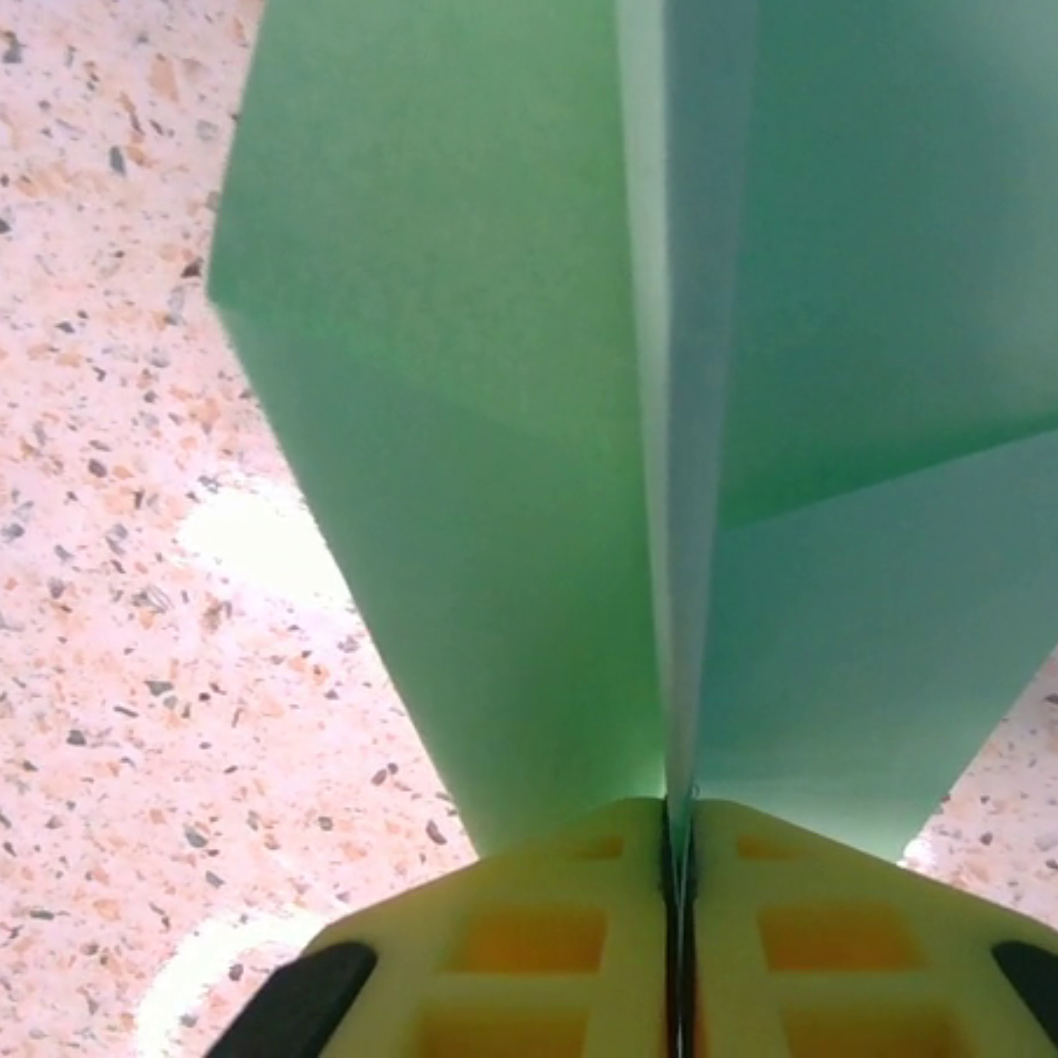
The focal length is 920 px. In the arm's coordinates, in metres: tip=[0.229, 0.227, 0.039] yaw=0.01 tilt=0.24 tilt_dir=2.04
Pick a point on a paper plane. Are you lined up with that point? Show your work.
Paper plane: at (502, 406)
Where the gripper would land: (703, 704)
Error right in the picture ~ -0.015 m
Error up in the picture ~ 0.045 m
Picture right, in the arm's axes = (cos(yaw), sin(yaw)) = (cos(0.01), sin(0.01)) = (1.000, 0.010)
Picture up, in the arm's axes = (-sin(yaw), cos(yaw)) = (-0.010, 1.000)
Move = error right * picture right + error up * picture up = -0.015 * (1.000, 0.010) + 0.045 * (-0.010, 1.000) = (-0.015, 0.045) m
Target = tip + move = (0.229, 0.227) + (-0.015, 0.045) = (0.214, 0.272) m
Length of the move = sqrt((-0.015)**2 + 0.045**2) = 0.047 m
Lined up (within 0.02 m)? 0.047 >= 0.02, so no
